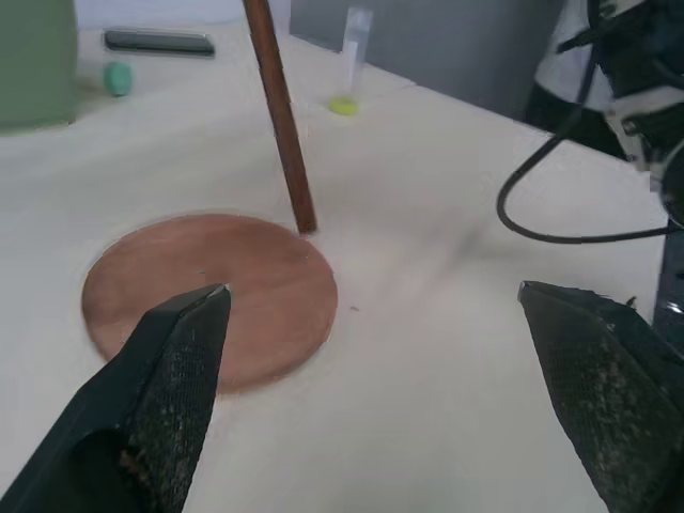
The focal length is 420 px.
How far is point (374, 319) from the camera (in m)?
0.258
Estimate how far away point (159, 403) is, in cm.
6.4
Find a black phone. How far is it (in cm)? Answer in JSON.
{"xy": [122, 43], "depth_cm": 57.2}
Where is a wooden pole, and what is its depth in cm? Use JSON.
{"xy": [276, 90], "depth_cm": 22.2}
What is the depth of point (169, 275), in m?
0.242
